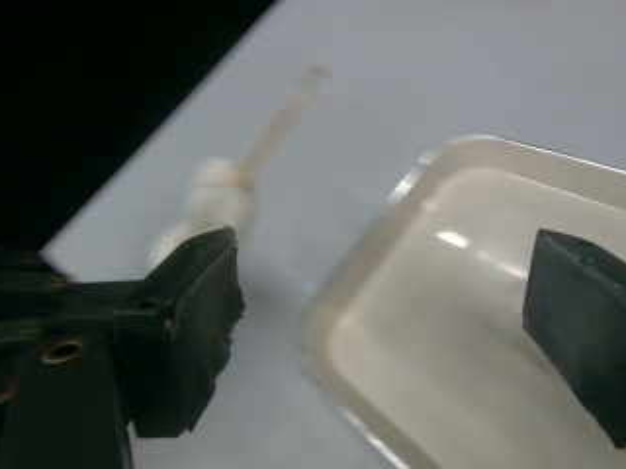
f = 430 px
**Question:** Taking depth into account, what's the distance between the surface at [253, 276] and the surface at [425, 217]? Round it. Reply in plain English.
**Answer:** Straight line: 12 centimeters.

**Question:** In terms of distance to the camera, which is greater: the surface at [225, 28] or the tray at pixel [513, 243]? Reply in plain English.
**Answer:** That's the surface at [225, 28].

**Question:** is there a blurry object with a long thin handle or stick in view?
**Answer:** yes, there's a blurry whitish object with a long thin stick-like part.

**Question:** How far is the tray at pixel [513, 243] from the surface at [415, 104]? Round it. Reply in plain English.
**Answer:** My estimate is 13 centimeters.

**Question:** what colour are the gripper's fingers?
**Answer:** they're a dark grey or black colour.

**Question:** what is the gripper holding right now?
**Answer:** it doesn't look like it's holding anything, the jaws are open.

